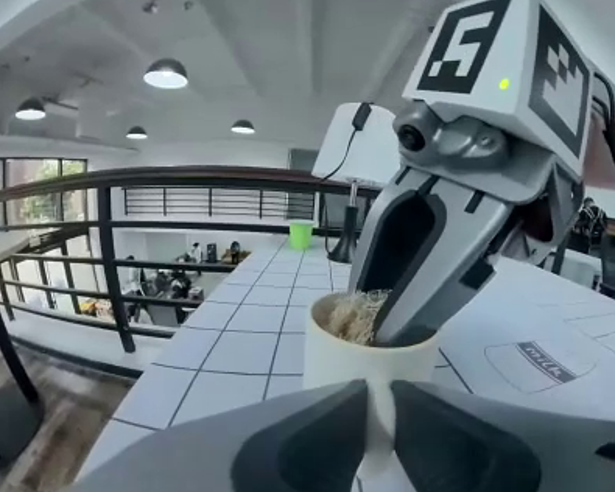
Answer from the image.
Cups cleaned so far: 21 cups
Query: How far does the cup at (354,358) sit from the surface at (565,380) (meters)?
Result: 0.273
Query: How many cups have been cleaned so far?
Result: 21 cups have been cleaned so far.
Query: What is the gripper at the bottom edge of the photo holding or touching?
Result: A pale cream cup
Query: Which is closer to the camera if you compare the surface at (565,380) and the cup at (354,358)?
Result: cup at (354,358)
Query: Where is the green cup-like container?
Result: It is on the white tiled table, near the railing.
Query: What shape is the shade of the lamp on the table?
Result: The lampshade is a cylinder that tapers slightly.
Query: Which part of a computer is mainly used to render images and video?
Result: The graphics card (GPU)
